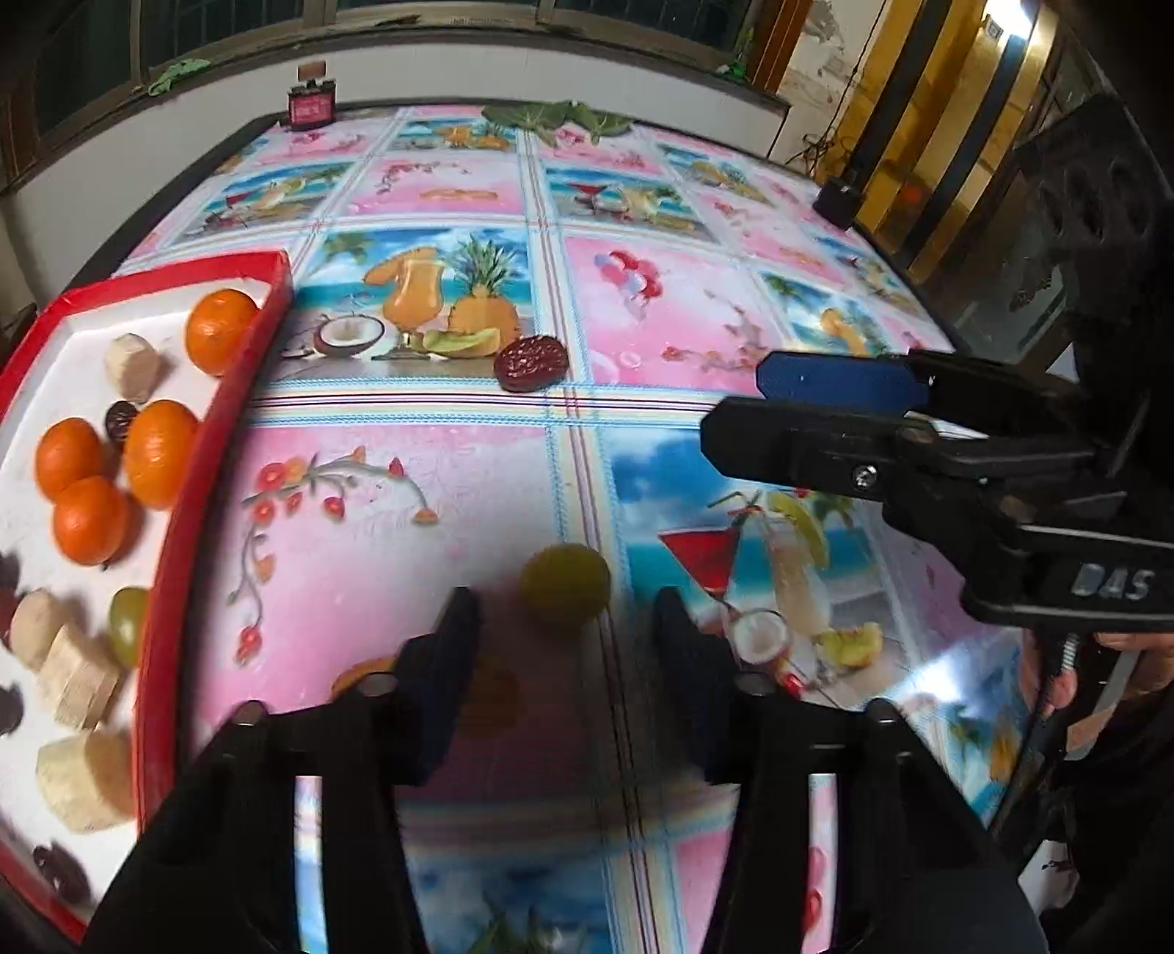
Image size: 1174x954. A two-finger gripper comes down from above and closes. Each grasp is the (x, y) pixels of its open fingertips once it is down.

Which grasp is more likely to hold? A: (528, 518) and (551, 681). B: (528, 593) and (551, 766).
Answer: A

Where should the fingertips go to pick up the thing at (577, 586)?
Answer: [[494, 553], [629, 633]]

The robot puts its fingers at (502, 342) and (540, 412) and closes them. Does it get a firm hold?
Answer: Yes

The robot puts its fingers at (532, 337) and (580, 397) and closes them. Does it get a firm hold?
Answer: Yes

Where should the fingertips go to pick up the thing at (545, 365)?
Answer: [[479, 353], [580, 392]]

